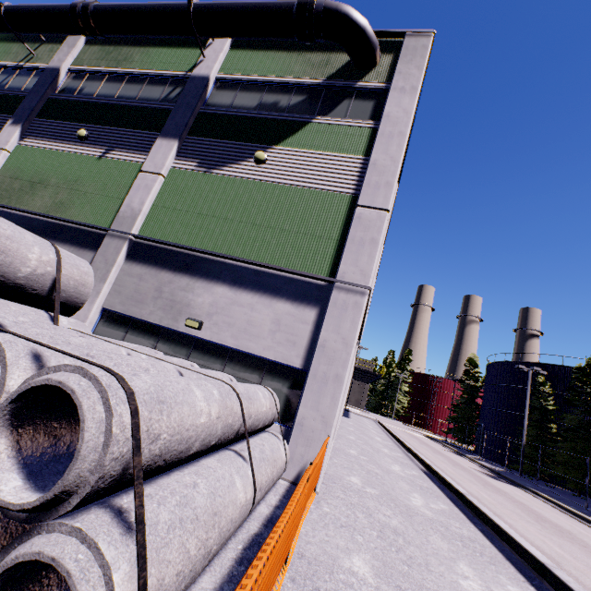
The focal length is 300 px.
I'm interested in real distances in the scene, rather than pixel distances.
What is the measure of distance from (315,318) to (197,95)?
33.3ft

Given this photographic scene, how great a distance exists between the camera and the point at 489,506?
457 inches

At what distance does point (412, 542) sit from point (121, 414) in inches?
279

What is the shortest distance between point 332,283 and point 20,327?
258 inches

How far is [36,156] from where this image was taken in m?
12.4

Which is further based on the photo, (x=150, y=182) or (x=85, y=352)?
(x=150, y=182)

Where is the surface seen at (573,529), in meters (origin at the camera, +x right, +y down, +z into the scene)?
(11.60, 9.75, 12.31)

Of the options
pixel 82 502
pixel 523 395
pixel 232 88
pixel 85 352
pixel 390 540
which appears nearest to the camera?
pixel 82 502

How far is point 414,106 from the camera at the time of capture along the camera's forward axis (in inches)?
380

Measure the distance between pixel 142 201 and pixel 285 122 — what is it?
5.82m

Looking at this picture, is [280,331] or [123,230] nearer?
[280,331]

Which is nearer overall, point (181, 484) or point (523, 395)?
point (181, 484)

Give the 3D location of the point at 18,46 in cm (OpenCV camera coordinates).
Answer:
(-1452, -1302, 1546)

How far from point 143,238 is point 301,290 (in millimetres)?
5673

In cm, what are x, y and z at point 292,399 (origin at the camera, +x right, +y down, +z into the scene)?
(-8, 272, 775)

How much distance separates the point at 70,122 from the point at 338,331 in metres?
14.6

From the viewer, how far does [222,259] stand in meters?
9.30

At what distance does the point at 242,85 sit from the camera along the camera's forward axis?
11836 mm

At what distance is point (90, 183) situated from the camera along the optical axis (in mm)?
11367

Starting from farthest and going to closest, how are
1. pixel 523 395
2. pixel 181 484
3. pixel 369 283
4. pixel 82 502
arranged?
pixel 523 395 → pixel 369 283 → pixel 181 484 → pixel 82 502

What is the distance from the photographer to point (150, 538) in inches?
86.6

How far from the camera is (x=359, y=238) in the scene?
8.50 metres

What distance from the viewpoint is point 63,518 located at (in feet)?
6.66
